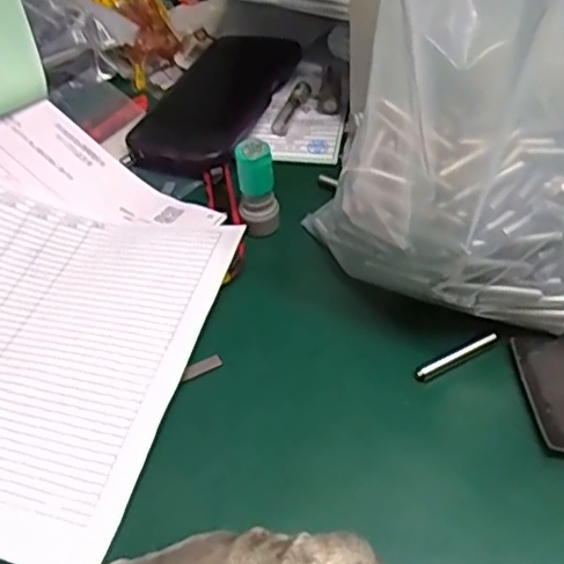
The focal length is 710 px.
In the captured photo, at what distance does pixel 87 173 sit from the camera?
1.575ft

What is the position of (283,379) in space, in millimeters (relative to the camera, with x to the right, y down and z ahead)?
(1, 50, 372)

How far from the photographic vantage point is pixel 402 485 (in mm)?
335

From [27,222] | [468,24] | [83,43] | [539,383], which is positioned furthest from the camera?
[83,43]

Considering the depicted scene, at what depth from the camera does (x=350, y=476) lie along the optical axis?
1.109 ft

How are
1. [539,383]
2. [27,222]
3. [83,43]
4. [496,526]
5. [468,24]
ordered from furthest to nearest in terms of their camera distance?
[83,43] → [27,222] → [539,383] → [496,526] → [468,24]

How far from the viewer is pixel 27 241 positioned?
0.445 m

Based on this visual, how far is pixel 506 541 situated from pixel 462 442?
4.9cm

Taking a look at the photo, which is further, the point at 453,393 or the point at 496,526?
the point at 453,393

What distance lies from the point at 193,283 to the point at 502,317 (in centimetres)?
17.0

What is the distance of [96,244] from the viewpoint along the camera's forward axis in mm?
447

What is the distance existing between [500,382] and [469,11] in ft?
0.629

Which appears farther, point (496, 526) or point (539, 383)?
point (539, 383)

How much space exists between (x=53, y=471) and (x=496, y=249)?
0.230m

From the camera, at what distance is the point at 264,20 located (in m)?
0.621

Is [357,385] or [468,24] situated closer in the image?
[468,24]

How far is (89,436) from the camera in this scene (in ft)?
1.141

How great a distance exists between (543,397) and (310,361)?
117 mm

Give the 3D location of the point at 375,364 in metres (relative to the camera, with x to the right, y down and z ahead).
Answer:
(0.049, 0.043, 0.377)

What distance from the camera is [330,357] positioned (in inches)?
14.97

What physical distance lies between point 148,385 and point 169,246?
0.105 metres

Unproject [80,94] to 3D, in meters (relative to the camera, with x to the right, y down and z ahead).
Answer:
(-0.156, -0.146, 0.548)

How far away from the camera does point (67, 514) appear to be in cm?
32.7
